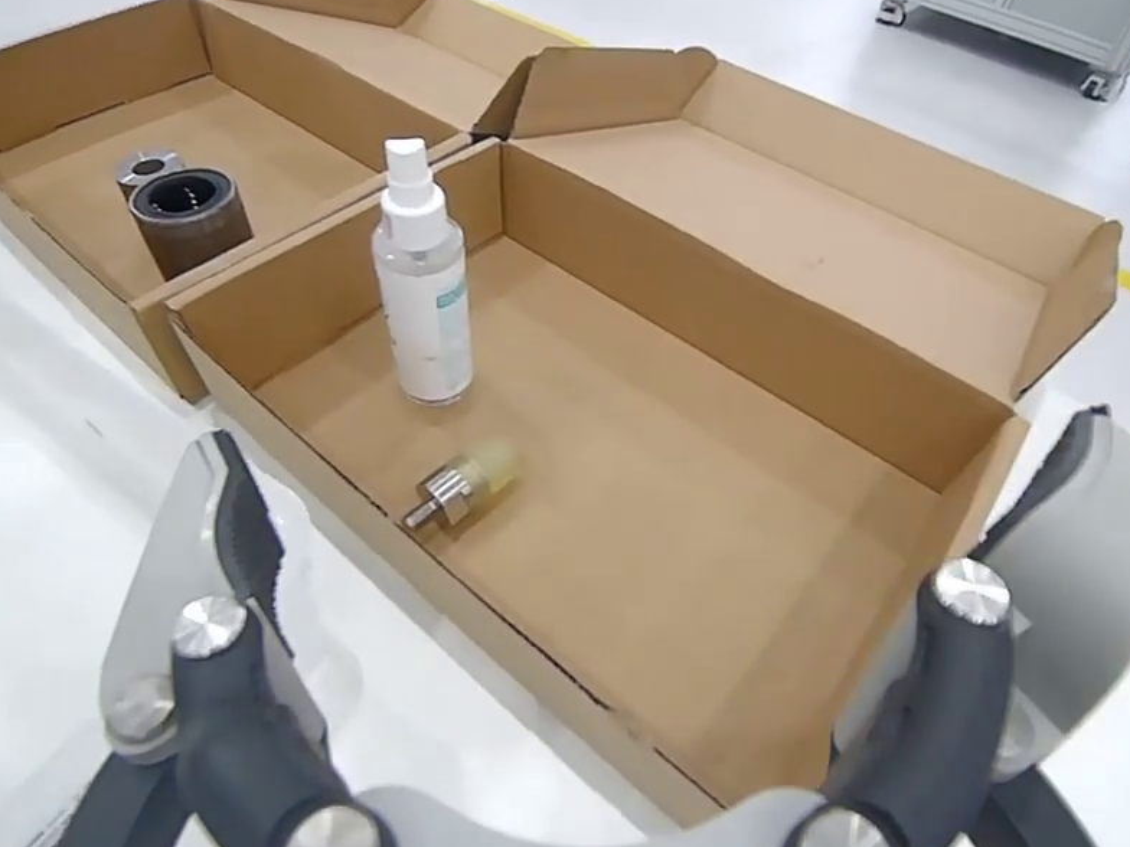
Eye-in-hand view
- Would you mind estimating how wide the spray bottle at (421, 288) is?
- Close to 1.5 inches.
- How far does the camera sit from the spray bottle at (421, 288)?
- The depth is 11.9 inches.
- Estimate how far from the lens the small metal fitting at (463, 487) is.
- About 12.2 inches from the camera.
